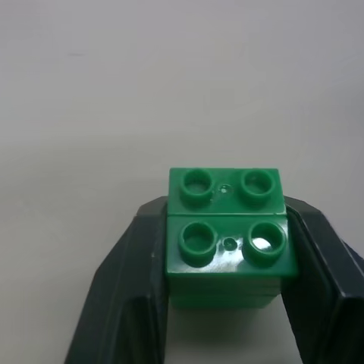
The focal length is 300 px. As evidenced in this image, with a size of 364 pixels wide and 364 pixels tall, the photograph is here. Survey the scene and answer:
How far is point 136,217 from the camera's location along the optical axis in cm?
7.7

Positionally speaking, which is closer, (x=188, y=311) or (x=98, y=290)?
(x=98, y=290)

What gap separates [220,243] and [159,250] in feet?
0.050

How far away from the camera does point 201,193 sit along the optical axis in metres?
0.077

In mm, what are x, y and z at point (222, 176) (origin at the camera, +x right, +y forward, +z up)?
(11, 83, 1)

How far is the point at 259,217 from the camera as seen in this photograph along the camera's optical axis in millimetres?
77

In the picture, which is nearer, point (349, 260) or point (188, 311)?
point (349, 260)

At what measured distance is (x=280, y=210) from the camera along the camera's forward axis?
77mm

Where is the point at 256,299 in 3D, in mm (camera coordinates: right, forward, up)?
(22, 86, -34)

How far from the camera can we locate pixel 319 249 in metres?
0.064

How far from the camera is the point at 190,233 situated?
0.074 metres

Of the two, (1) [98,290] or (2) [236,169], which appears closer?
(1) [98,290]

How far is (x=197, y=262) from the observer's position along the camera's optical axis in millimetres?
69

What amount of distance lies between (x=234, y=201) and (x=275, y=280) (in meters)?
0.022

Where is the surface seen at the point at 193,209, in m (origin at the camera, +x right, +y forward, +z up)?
(0.003, 0.079, -0.007)

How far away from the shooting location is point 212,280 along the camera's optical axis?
0.237 feet

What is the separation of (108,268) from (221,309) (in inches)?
1.69

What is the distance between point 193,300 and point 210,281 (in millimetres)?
18

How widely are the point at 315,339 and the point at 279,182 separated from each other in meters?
0.039

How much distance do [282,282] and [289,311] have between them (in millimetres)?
10

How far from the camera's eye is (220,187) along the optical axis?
8.2cm
